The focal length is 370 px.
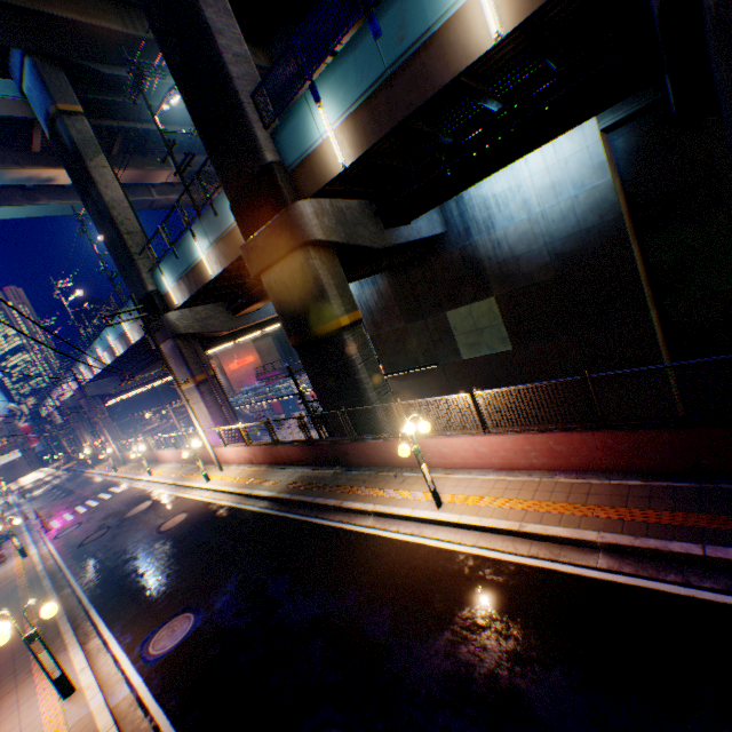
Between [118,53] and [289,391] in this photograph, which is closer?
[118,53]

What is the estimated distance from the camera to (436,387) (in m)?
23.6

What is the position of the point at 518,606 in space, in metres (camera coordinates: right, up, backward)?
(2.49, -3.93, -5.97)

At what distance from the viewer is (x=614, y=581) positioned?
573 centimetres

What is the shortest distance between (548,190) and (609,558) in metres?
15.1

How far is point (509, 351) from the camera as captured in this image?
19.8m

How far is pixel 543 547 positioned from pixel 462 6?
37.8 feet

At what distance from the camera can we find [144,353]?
124 ft

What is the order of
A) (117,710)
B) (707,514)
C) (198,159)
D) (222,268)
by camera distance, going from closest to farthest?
1. (707,514)
2. (117,710)
3. (222,268)
4. (198,159)

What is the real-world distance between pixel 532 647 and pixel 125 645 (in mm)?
9664

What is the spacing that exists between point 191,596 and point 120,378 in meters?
44.1

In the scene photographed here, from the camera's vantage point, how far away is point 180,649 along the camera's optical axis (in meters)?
8.20

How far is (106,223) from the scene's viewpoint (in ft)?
72.3

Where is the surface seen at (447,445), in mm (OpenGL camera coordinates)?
(2266, -2202, -10141)

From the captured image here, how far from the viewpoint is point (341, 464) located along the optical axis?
44.8ft

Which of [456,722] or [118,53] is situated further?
[118,53]

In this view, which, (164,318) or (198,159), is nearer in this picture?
(164,318)

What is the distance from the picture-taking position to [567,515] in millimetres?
7102

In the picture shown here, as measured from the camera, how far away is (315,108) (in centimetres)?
1129

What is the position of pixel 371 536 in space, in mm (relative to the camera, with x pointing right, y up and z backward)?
(131, -4343, -9297)

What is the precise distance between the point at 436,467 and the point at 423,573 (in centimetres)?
362

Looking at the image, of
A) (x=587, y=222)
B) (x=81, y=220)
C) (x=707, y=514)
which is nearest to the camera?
(x=707, y=514)

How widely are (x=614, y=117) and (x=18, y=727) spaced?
24.5 metres
